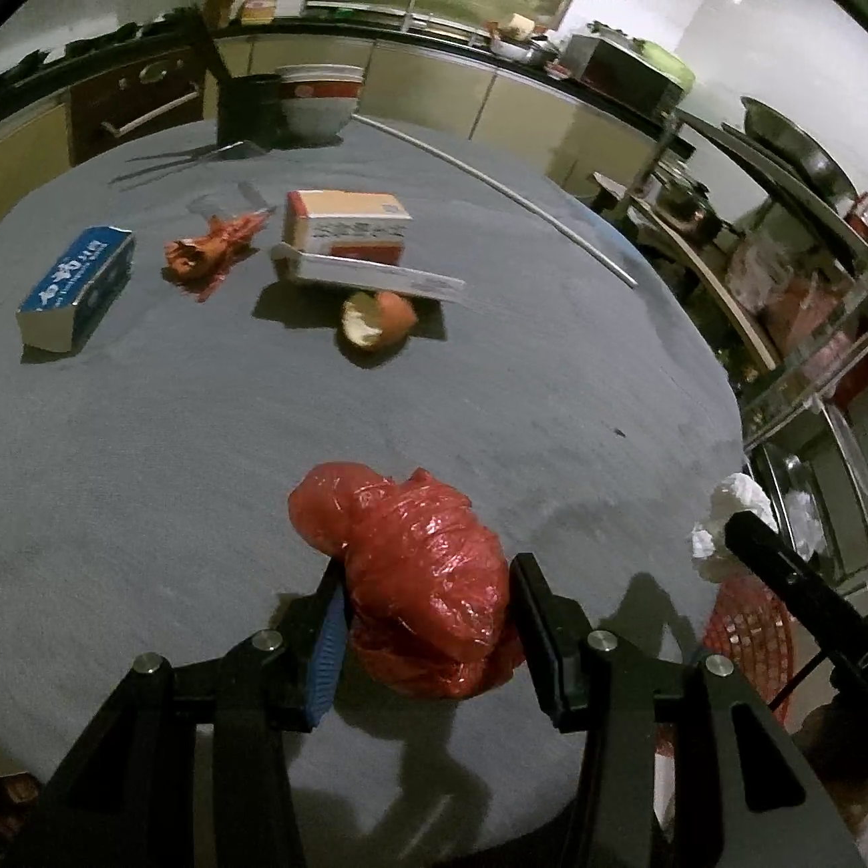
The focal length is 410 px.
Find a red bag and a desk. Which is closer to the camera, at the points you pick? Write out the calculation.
Red bag: at (418, 561), depth ≈ 9.5 cm
Desk: at (129, 435), depth ≈ 16.9 cm
Depths: 9.5 < 16.9
Answer: red bag
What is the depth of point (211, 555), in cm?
15.7
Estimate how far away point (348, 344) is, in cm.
23.6
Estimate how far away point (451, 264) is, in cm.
31.0
